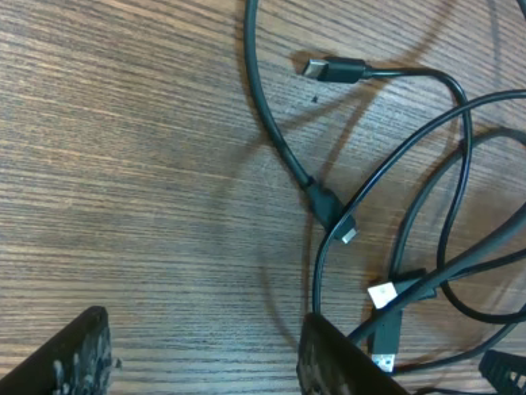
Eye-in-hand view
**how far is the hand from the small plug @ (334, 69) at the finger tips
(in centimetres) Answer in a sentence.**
Measured from the fingertips, the small plug @ (334, 69) is 11.5 centimetres away.

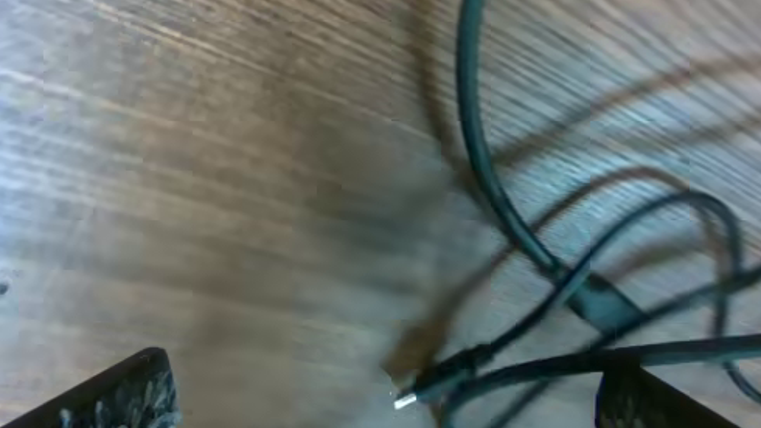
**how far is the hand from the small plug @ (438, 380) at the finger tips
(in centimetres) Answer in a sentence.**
Measured from the fingertips, the small plug @ (438, 380) is 4.7 centimetres away.

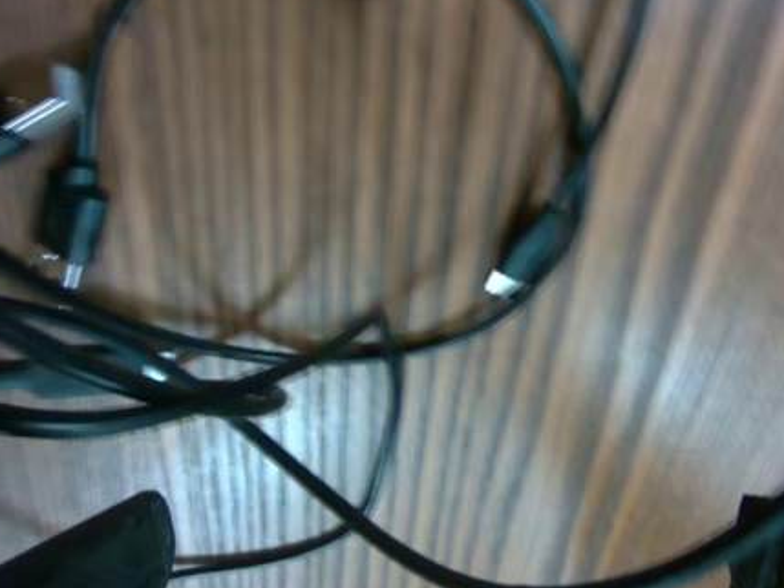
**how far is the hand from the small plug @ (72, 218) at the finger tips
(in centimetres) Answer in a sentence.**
Measured from the fingertips, the small plug @ (72, 218) is 10.8 centimetres away.

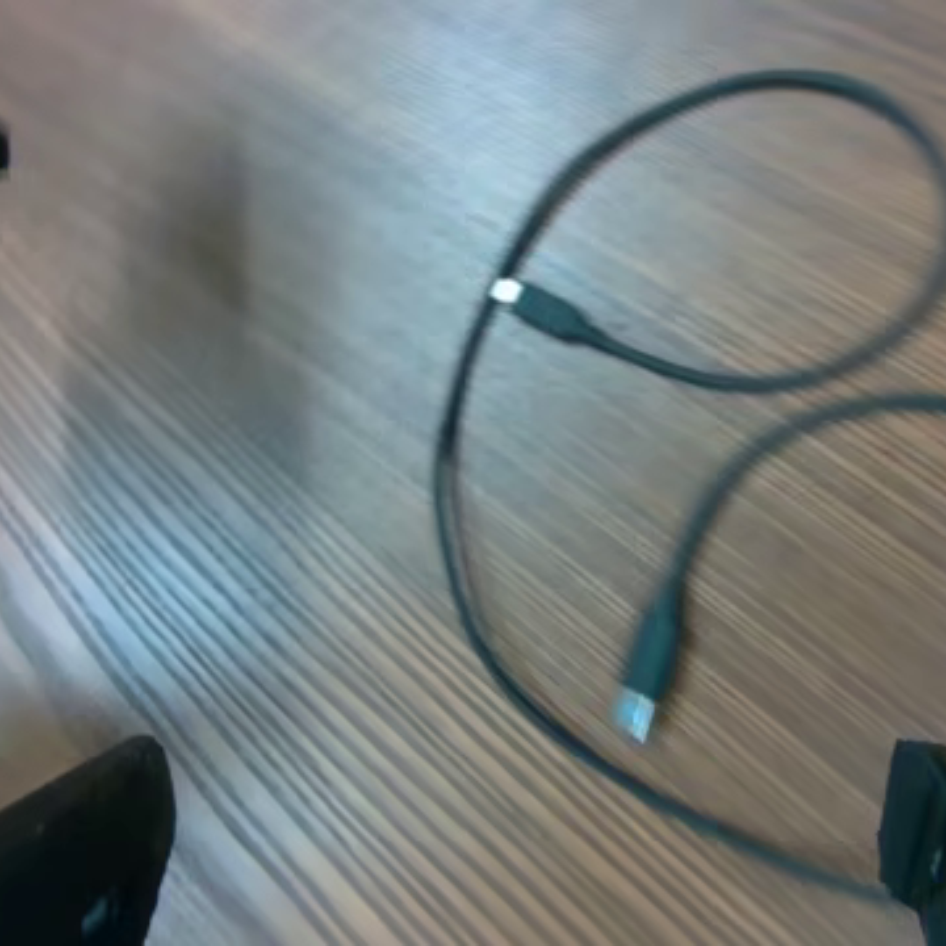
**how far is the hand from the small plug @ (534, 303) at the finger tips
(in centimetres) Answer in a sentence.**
Measured from the fingertips, the small plug @ (534, 303) is 21.7 centimetres away.

